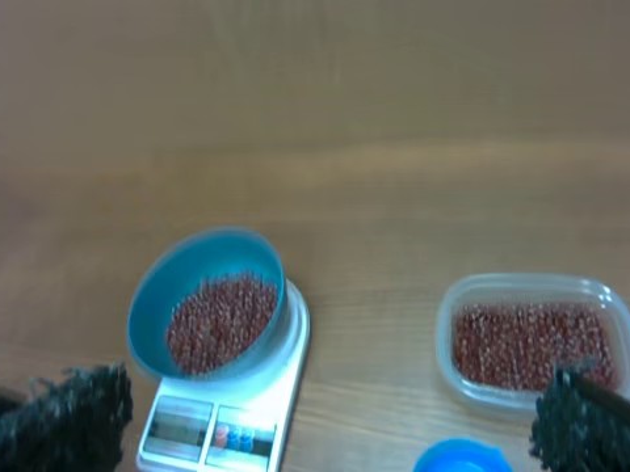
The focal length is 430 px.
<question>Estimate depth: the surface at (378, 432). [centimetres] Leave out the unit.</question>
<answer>41.1</answer>
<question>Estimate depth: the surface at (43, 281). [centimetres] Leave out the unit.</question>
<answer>66.8</answer>
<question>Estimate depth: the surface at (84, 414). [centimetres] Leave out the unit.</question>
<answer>8.0</answer>
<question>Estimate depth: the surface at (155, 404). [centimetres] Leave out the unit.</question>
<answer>47.2</answer>
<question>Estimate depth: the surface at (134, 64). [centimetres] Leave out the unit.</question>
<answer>64.1</answer>
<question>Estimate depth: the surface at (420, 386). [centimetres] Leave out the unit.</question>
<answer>42.4</answer>
